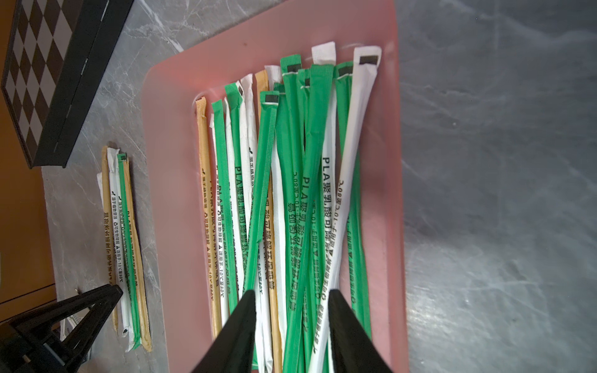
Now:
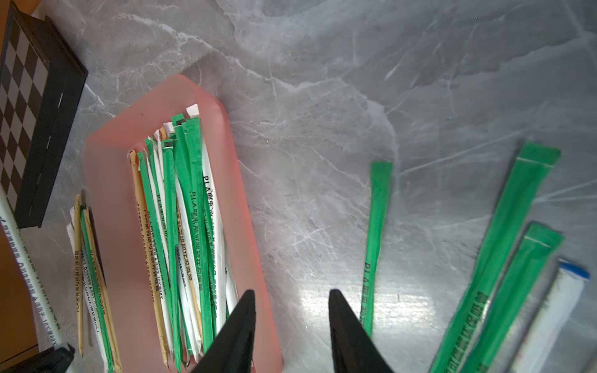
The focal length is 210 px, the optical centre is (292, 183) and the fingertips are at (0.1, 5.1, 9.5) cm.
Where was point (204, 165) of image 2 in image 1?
[327, 141]
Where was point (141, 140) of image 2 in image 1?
[217, 85]
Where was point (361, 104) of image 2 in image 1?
out of view
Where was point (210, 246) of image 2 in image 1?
[313, 256]
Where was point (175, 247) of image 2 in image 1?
[258, 243]
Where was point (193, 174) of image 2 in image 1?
[310, 151]
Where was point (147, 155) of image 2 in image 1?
[228, 109]
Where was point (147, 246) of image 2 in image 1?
[210, 229]
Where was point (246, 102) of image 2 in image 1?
[426, 52]
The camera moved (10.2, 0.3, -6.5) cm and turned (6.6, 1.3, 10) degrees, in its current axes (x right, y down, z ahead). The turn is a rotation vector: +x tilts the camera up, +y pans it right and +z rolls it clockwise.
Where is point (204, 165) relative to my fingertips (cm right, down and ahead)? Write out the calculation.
Match in image 1: (327, 141)
Lens distortion: small
With the camera's turn undone = (327, 141) rotated by (-6.6, -1.3, -10) degrees = (316, 161)
Shift in x = 316 - 204 = 112 px
Pixels from centre = 316 - 292 = 24 px
Depth = (focal length * move right - pixels from centre * move ahead) / shift = (210 * 10.2 - 24 * (-6.5)) / 112 = (2142 - (-156)) / 112 = 2298 / 112 = 20.5 cm
Right of the camera ≈ -8.6 cm
Down from the camera ≈ -1.6 cm
Offset = (right, down, depth) - fingertips = (-8.6, -1.6, 20.5) - (0.1, 5.1, 9.5) = (-8.7, -6.7, 11.0) cm
If I closed now, would that point be between the fingertips? no
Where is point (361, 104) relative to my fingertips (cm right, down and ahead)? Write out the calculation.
Match in image 1: out of view, so can't triangulate
Estimated depth ≈ 15.1 cm
Right of the camera ≈ 5.0 cm
Down from the camera ≈ -5.3 cm
Offset = (right, down, depth) - fingertips = (5.0, -5.3, 15.1) - (0.1, 5.1, 9.5) = (4.9, -10.4, 5.6) cm
If I closed now, would that point be between the fingertips? no
